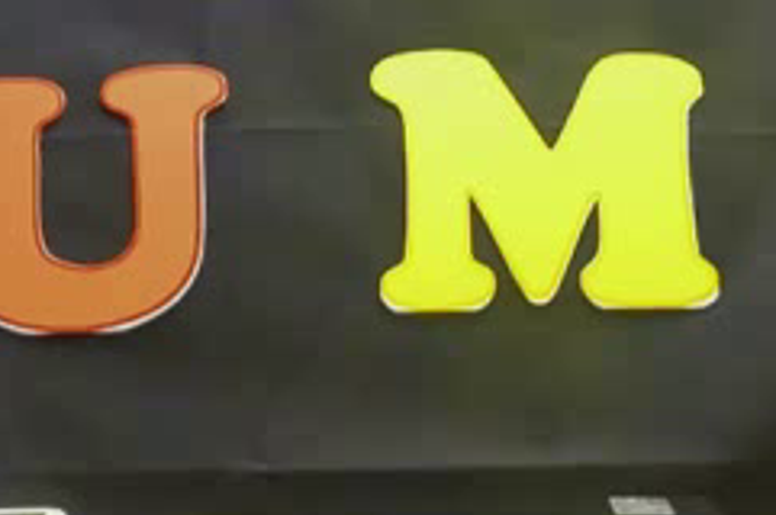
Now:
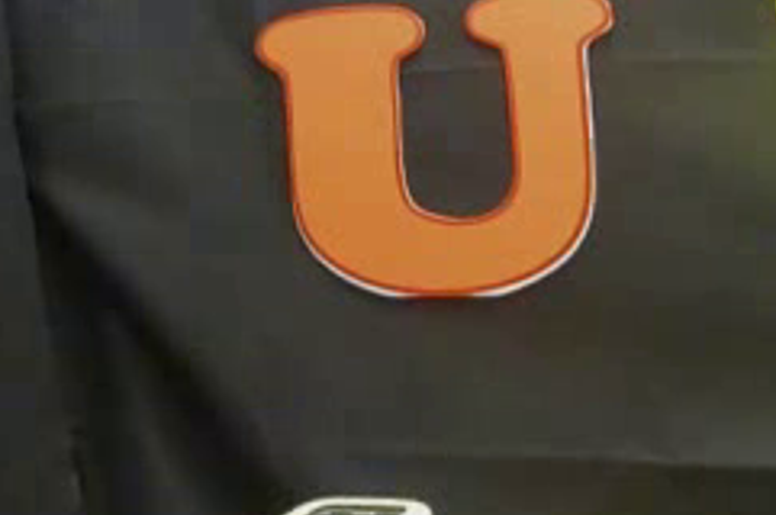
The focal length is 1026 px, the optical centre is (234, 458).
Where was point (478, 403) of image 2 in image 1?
[101, 425]
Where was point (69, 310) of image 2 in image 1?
out of view
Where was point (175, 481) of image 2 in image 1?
out of view
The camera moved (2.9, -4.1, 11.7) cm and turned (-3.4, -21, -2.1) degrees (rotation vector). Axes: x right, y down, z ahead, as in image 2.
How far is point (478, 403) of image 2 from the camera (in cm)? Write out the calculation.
Match in image 1: (101, 425)
Lens distortion: too large to triangulate
Depth ≈ 83.7 cm
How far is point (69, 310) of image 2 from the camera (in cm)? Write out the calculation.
Match in image 1: out of view, so can't triangulate
Depth ≈ 93.7 cm
